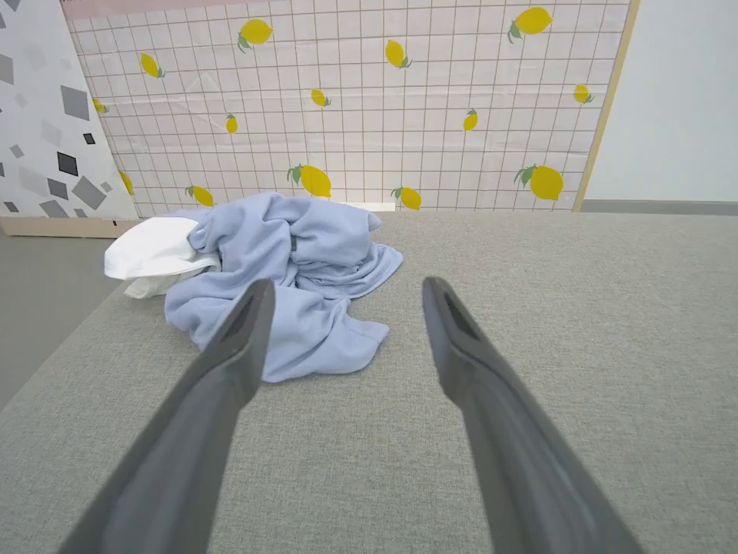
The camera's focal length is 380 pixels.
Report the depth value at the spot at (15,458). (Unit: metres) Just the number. 0.230
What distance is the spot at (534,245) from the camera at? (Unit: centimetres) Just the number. 40.8
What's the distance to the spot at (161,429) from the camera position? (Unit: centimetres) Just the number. 6.0
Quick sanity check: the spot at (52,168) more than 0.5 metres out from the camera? yes
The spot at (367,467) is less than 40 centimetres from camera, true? yes
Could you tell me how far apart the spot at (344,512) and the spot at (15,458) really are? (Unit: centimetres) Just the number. 23.0
